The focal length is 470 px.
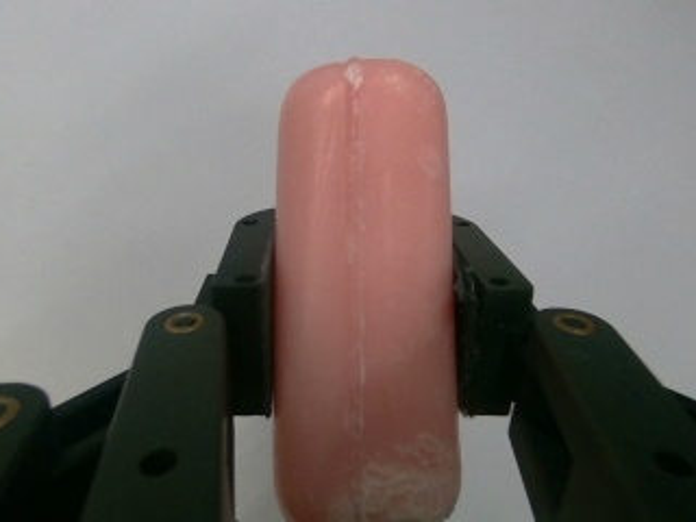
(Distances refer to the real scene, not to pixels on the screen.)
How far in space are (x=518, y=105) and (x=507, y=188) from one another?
44 millimetres

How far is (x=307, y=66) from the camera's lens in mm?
227

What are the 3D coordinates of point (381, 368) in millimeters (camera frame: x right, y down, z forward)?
(5, 16, 68)

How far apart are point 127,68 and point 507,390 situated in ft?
0.728

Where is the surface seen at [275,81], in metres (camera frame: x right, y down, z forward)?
(-0.035, -0.086, 0.223)

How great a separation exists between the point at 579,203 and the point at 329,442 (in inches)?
7.60

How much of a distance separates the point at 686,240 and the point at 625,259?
0.104 feet

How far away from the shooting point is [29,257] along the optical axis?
186mm

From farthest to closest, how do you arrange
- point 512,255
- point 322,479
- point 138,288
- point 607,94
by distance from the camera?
point 607,94 > point 512,255 > point 138,288 > point 322,479

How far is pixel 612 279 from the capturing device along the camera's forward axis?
0.210 metres

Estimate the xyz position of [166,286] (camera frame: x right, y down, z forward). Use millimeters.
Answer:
(-74, 10, 189)

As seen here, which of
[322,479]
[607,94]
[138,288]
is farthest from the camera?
[607,94]

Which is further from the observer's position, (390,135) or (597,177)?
(597,177)

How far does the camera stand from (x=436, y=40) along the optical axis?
23.4 centimetres

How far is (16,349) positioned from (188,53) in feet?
0.500

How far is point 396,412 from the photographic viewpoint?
0.068 m

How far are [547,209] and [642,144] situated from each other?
6.1 cm

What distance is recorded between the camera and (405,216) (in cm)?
7.1

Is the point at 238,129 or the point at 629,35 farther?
the point at 629,35

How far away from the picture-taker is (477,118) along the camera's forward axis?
22.6 centimetres

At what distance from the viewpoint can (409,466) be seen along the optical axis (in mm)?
67

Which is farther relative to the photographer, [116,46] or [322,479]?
[116,46]

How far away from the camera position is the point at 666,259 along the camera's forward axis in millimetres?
216
